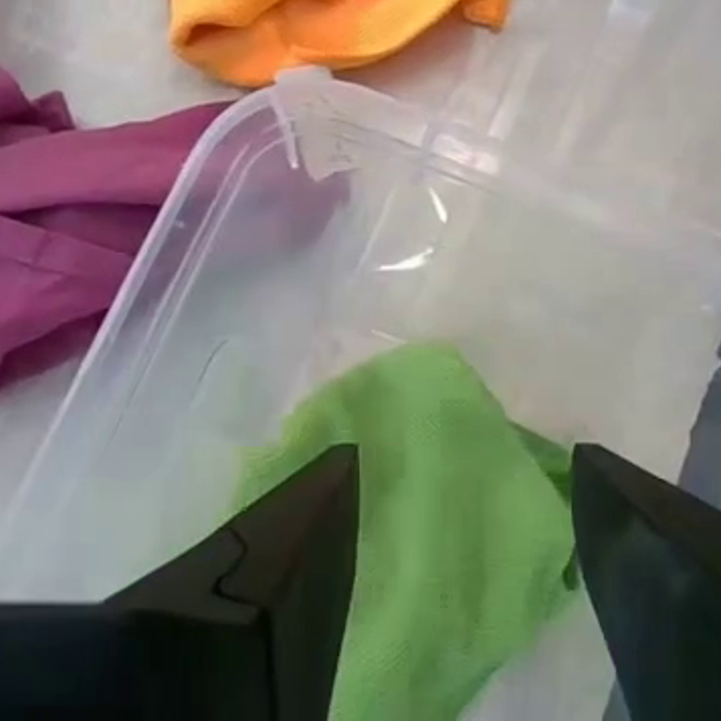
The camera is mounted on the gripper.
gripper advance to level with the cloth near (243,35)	251 mm
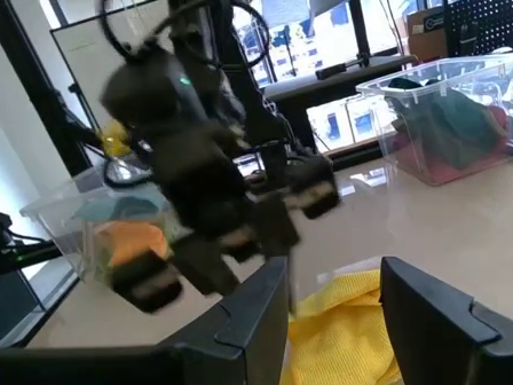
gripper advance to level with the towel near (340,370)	93 mm
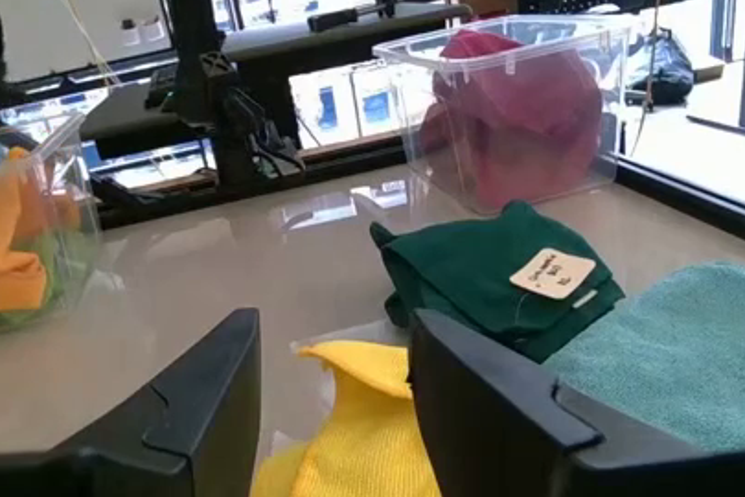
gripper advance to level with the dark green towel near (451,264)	259 mm
